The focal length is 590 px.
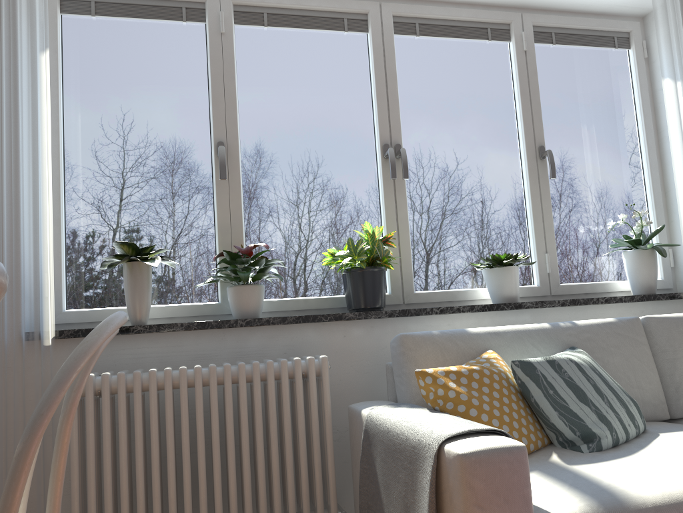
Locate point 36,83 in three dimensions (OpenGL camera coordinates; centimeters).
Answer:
(-111, 67, -215)

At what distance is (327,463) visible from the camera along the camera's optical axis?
6.96 feet

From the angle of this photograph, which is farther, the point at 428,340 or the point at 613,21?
the point at 613,21

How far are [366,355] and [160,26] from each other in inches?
66.6

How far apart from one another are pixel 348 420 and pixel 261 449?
43 centimetres

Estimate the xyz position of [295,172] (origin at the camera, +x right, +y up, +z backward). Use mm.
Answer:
(-207, 425, -2676)

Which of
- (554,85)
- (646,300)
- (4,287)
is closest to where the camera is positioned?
(4,287)

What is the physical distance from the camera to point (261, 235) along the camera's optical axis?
2.60 meters

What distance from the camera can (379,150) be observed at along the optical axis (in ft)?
9.03

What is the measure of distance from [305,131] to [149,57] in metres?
0.74

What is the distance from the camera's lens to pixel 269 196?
2634mm

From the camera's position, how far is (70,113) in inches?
97.2

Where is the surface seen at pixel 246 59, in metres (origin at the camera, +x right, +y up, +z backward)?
(-0.43, 0.94, -2.68)

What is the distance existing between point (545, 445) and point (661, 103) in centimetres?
219

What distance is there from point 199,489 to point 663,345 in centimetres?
183

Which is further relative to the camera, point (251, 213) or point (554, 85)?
point (554, 85)

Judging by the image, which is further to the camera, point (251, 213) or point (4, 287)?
point (251, 213)

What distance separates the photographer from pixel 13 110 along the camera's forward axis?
2108 mm

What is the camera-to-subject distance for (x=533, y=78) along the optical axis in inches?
118

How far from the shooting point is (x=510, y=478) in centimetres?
126

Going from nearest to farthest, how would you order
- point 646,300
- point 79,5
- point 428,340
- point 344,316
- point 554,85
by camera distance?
point 428,340 → point 344,316 → point 79,5 → point 646,300 → point 554,85

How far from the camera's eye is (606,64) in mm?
3167

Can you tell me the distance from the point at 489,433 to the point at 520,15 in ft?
7.86
